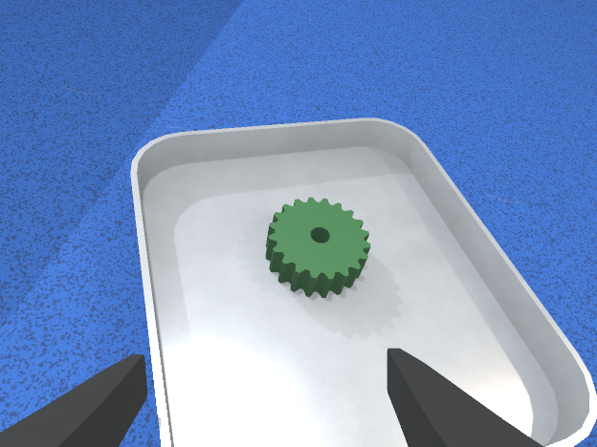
Estimate depth: the tray located at x=332, y=349. I need it in inches. Digits only. 8.2
Which would the camera see as farther away: point x=223, y=362 or point x=412, y=285? point x=412, y=285
Estimate the true distance between point x=528, y=230 and point x=487, y=40. I need it in inches. Digits only. 11.0
Between the tray located at x=332, y=349 and the gear located at x=312, y=257, what's the distance? I need it in inches. Digits only. 1.8
